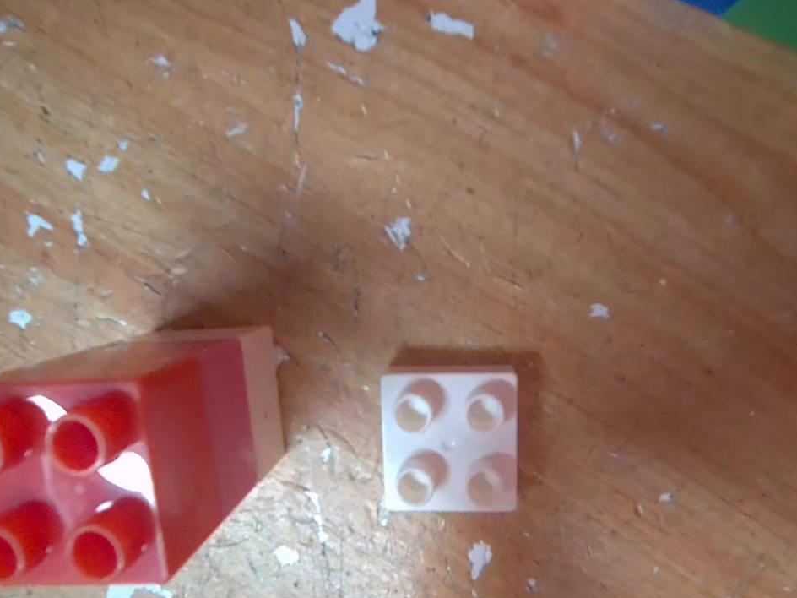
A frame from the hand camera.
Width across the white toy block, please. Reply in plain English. The white toy block is approximately 3.2cm in width.
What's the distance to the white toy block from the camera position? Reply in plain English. The camera's distance to the white toy block comes out to 13.5cm.
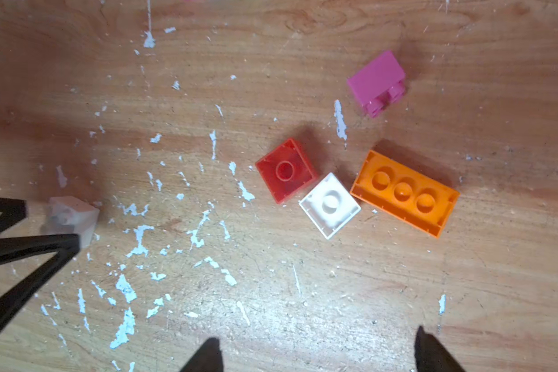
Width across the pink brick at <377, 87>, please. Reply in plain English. The pink brick at <377, 87> is approximately 3.2cm in width.
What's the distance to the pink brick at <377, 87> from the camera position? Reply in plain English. The camera's distance to the pink brick at <377, 87> comes out to 18.6cm.
